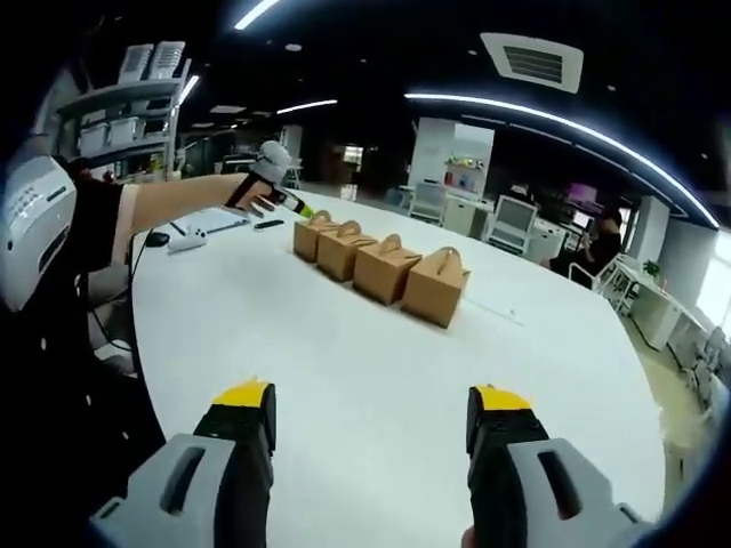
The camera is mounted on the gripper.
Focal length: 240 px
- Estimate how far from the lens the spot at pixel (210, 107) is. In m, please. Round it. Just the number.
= 3.6
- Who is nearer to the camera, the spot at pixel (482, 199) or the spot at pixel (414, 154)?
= spot at pixel (482, 199)
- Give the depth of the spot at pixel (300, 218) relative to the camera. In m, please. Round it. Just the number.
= 0.9
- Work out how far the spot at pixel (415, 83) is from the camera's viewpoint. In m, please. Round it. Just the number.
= 2.9
